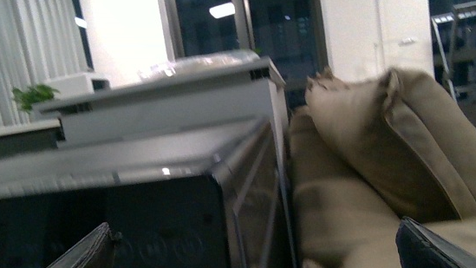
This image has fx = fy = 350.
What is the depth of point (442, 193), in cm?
46.9
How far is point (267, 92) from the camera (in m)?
0.77
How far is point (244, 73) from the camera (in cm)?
77.5
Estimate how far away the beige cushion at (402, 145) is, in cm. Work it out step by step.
Real size ≈ 17.5 cm
Edges: (367, 181), (451, 97)
Size in pixels = √((451 − 367)² + (181 − 97)²) = 119 px
Distance = focal length × real size / size in pixels = 350 × 17.5 / 119 = 51.5 cm
